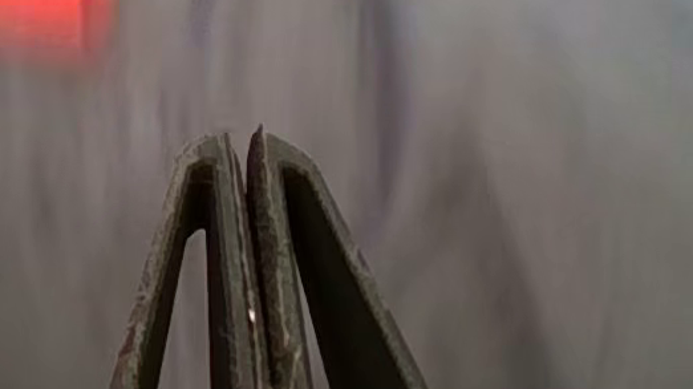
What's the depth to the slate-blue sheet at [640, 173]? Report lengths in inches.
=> Estimated at 15.8 in.
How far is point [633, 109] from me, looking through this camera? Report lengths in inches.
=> Point [633, 109] sits about 16.4 in away.
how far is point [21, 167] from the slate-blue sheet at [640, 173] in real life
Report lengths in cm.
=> About 26.5 cm, straight-line.
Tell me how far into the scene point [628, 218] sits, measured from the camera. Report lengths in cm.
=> 39.0 cm.
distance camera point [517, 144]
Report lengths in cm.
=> 38.8 cm or so.
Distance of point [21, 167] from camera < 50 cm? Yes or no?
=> Yes.
